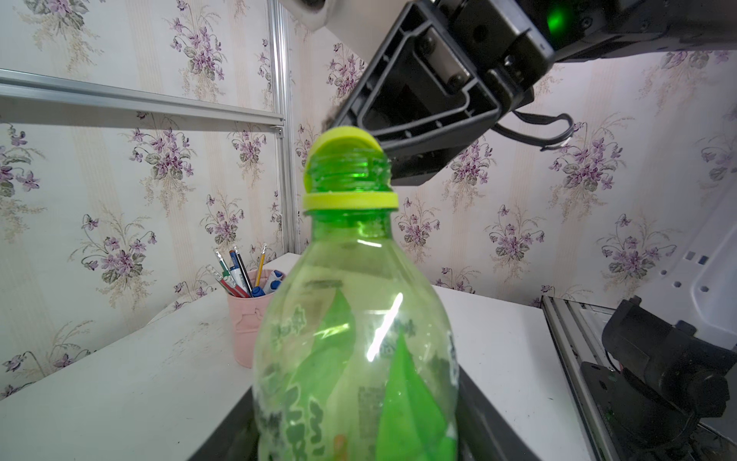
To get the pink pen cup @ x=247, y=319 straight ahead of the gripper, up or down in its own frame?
down
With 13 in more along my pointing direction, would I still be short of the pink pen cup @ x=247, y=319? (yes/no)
no
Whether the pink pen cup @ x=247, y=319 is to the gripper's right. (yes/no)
no
